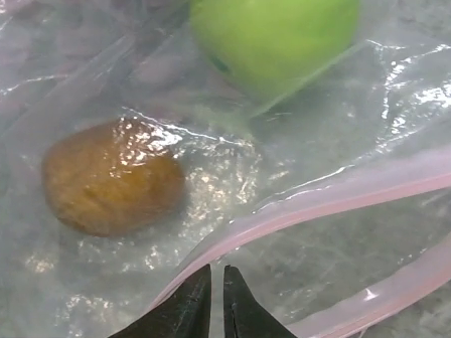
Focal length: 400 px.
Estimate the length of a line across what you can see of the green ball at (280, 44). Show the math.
Physical size ≈ 8.0 cm
Edge pixels: (199, 44), (349, 44)
Size in pixels = 349 - 199 = 150 px
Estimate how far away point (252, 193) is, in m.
0.224
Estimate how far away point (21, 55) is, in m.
0.236
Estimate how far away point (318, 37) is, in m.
0.197
